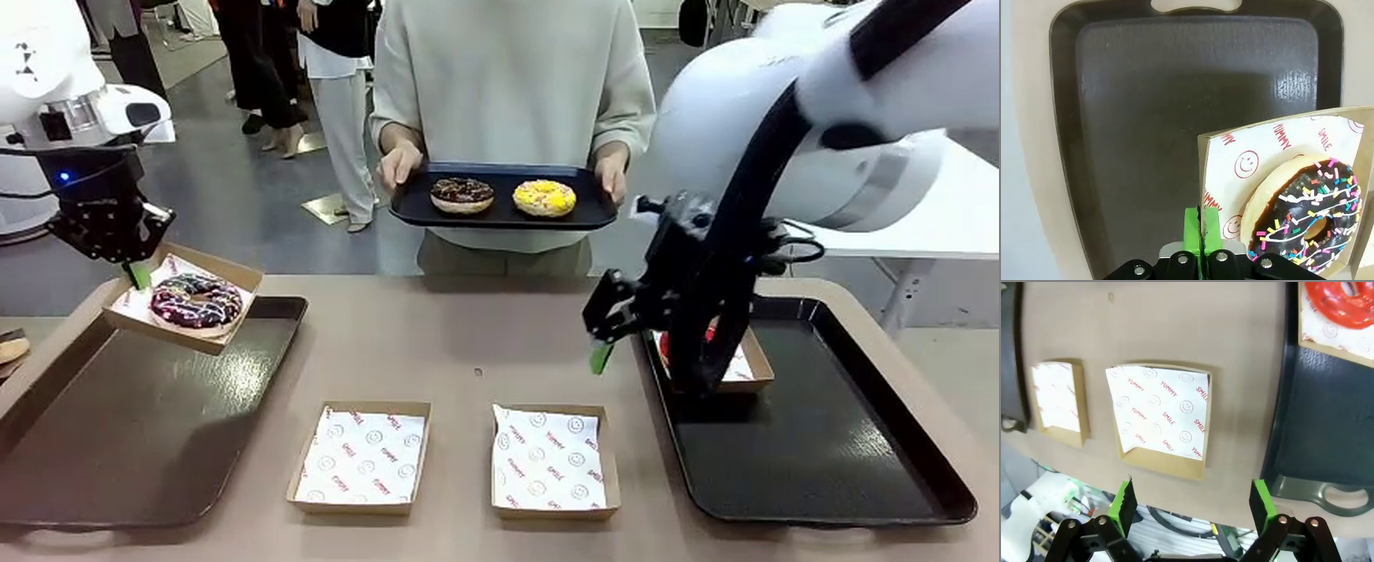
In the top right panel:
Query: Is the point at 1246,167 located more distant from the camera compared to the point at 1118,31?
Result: No.
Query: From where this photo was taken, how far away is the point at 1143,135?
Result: 30 cm.
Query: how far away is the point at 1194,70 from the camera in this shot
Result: 28 cm.
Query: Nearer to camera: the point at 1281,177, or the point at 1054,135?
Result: The point at 1281,177.
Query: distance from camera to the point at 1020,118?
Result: 29 cm.
